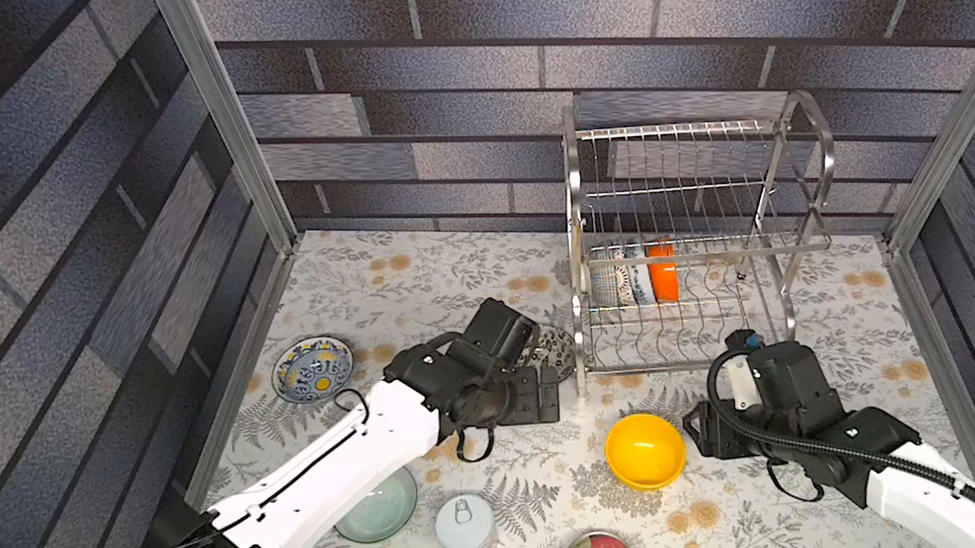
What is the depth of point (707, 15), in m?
0.952
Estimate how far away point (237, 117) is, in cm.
104.5
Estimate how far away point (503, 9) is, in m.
0.938
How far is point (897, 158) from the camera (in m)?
1.148
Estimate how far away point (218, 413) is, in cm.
105.3
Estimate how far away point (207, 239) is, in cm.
101.3
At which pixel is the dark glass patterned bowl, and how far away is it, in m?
(606, 277), 1.006 m
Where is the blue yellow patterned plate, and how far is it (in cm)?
(313, 371), 102.8 cm
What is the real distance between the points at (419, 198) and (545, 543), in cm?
67.0
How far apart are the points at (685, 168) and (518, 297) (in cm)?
37.9
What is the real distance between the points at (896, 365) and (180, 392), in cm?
112.0
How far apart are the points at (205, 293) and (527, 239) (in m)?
0.553
